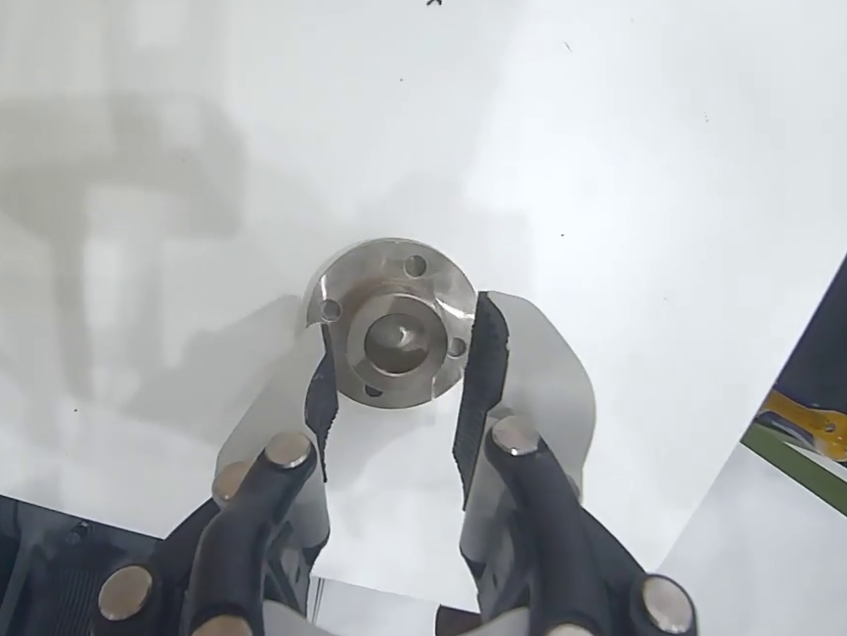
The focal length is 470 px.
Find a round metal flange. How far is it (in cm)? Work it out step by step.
Position in the image: (391, 295)
Endpoints: (360, 244), (434, 398)
Size in pixels = √((434 − 360)² + (398 − 244)²) = 171 px
Real size ≈ 5.4 cm
Distance = focal length × real size ÷ size in pixels = 470 × 5.4 ÷ 171 = 14.8 cm
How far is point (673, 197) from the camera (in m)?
0.150
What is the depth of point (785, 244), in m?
0.157
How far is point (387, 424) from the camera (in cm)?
17.3
